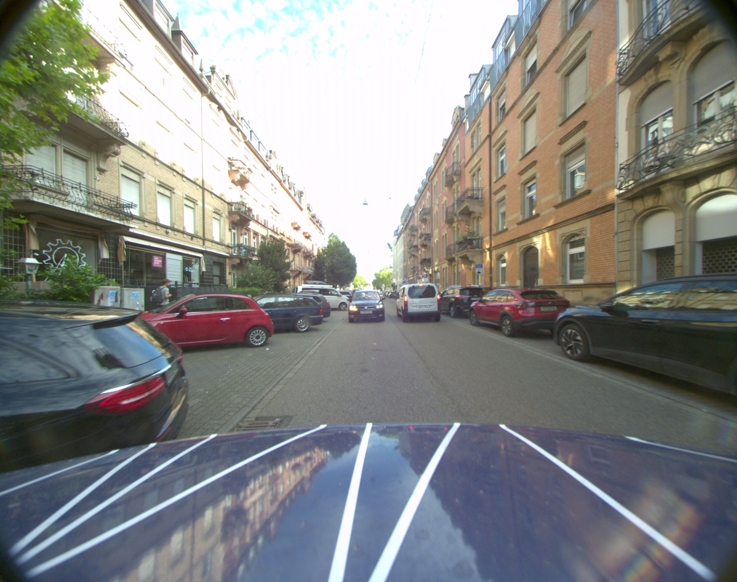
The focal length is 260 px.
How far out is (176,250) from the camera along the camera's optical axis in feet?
51.6

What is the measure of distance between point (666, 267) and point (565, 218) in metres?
3.65

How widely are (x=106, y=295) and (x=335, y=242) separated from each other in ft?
151

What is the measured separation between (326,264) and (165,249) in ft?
122

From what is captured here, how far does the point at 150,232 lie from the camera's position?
14.1 meters

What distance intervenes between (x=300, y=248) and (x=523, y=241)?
110ft

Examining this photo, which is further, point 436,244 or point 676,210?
point 436,244

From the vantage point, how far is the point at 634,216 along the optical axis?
7.81 m

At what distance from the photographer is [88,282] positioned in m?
7.26

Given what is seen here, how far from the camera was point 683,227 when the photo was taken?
664cm

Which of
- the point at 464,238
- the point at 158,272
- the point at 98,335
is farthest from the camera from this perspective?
the point at 464,238

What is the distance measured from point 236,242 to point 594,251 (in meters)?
24.7

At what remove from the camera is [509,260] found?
14974 millimetres

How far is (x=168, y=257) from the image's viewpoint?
15.2 m

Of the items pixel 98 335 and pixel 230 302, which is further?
pixel 230 302

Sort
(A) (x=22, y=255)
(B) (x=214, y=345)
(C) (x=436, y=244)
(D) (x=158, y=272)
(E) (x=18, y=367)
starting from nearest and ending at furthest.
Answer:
(E) (x=18, y=367), (B) (x=214, y=345), (A) (x=22, y=255), (D) (x=158, y=272), (C) (x=436, y=244)

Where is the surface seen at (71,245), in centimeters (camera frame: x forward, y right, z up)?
(1220, -1408, 230)

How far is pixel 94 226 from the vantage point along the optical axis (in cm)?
1091

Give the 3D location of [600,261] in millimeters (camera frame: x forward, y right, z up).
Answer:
(9033, 8058, 1114)

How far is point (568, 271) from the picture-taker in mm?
10805

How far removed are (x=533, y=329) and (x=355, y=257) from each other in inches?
2249

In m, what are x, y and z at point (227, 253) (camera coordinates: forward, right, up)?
(21.51, -11.83, 3.37)
